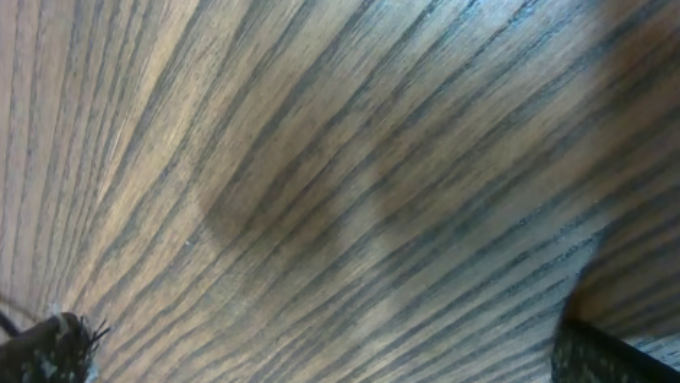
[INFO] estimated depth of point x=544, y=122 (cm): 8.0
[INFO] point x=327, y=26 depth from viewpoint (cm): 8.6
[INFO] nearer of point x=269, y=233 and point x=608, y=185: point x=608, y=185
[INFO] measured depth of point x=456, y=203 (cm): 9.4
